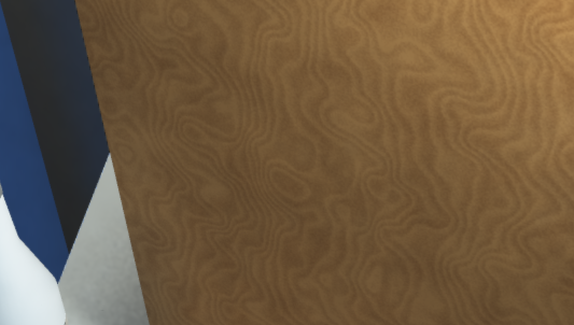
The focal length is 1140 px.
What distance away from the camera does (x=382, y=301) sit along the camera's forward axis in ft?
2.126

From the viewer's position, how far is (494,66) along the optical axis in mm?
520

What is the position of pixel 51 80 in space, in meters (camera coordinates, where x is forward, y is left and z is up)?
(1.627, 0.337, 0.118)

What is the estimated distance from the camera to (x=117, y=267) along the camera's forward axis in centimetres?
91.6

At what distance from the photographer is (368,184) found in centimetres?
60.2

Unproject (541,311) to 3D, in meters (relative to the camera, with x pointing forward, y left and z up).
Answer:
(0.590, -0.132, -0.077)

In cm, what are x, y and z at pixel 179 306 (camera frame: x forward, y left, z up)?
(75.2, 7.1, -9.5)

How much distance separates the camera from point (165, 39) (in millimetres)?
619

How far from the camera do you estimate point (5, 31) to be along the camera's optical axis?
4.885ft

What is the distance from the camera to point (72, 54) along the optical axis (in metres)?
1.562

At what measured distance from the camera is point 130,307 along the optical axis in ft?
2.871

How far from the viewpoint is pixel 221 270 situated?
0.708 meters
